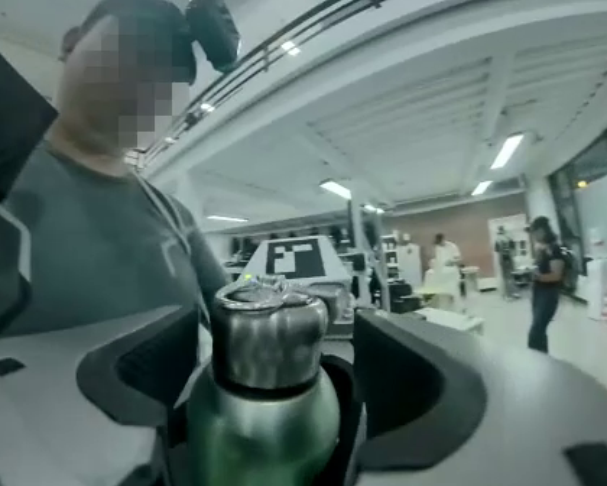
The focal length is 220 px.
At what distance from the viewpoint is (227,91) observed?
2394 millimetres

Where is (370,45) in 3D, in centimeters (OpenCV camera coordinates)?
(51.1, -129.6, 110.5)

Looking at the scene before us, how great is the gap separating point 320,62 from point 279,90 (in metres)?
0.420

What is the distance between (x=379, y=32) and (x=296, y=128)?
1.066m

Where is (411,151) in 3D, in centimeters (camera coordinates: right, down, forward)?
(160.5, -127.0, 288.7)

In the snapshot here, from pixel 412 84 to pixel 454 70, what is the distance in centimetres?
39.3

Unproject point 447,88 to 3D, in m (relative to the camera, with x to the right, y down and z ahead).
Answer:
(1.414, -1.355, 1.583)

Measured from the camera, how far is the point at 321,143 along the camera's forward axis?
239.7cm

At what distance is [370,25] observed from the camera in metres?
1.005

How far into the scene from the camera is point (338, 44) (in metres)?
1.139

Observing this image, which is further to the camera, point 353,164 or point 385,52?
point 353,164

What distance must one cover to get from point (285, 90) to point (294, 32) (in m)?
1.039

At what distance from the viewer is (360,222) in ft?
4.479

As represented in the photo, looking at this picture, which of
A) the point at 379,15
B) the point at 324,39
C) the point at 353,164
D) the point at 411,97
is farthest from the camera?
the point at 353,164

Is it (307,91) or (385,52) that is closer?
(385,52)

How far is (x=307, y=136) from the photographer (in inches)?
83.58

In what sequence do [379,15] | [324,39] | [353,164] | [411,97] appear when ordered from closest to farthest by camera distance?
[379,15] → [324,39] → [411,97] → [353,164]

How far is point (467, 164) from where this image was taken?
341.5cm

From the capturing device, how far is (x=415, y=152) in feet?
9.612

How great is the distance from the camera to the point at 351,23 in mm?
1067

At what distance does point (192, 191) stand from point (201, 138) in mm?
750

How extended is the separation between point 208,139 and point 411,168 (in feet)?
10.783

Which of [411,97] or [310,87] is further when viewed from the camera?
[411,97]
